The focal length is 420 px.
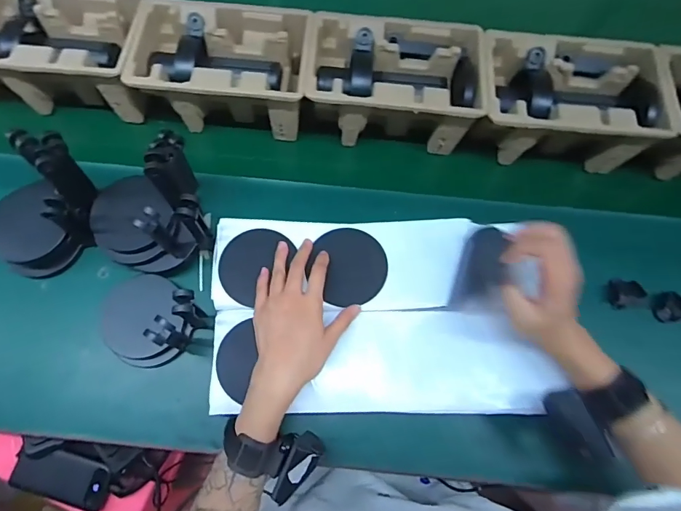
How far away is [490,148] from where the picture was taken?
0.614 metres

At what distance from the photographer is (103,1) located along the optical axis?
0.546 metres

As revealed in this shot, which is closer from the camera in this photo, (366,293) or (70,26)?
(366,293)

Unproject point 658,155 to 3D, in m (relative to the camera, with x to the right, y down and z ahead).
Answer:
(0.418, -0.132, 0.586)

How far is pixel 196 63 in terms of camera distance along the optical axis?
0.530 m

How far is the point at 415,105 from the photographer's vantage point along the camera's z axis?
1.700 feet

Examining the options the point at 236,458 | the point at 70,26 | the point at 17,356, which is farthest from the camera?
the point at 70,26

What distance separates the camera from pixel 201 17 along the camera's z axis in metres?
0.546

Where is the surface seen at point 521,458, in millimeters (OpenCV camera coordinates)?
(208, 235, 504)

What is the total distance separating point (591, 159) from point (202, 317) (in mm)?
573

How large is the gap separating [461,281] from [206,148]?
0.419 meters

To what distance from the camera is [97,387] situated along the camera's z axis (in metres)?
0.464

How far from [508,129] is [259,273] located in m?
0.362

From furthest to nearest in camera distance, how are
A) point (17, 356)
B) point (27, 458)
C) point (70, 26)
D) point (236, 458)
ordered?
point (27, 458)
point (70, 26)
point (17, 356)
point (236, 458)

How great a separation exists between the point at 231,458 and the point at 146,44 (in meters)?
0.520

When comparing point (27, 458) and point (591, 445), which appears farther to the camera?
point (27, 458)

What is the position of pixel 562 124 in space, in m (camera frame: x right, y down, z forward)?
(0.261, -0.155, 0.518)

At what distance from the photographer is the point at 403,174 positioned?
658mm

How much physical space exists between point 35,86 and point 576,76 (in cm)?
73.9

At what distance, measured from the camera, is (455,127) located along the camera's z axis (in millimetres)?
559

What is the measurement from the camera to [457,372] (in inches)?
19.62

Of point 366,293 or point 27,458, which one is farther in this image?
point 27,458

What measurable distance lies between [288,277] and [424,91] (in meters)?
0.282
